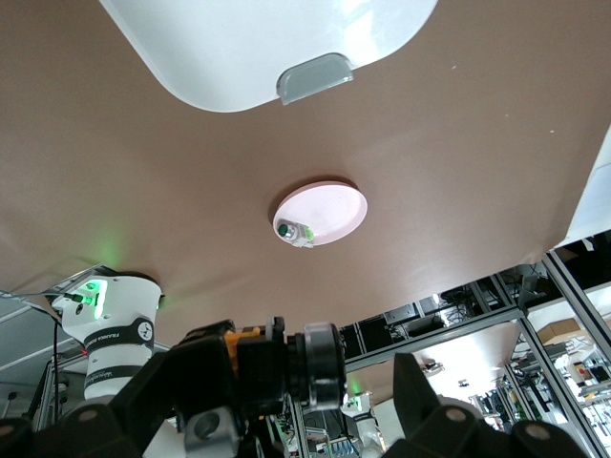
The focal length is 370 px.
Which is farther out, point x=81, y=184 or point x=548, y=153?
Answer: It's point x=548, y=153.
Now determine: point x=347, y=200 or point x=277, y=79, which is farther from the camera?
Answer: The farther one is point x=347, y=200.
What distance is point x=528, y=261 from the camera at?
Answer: Somewhere near 118.8 centimetres.
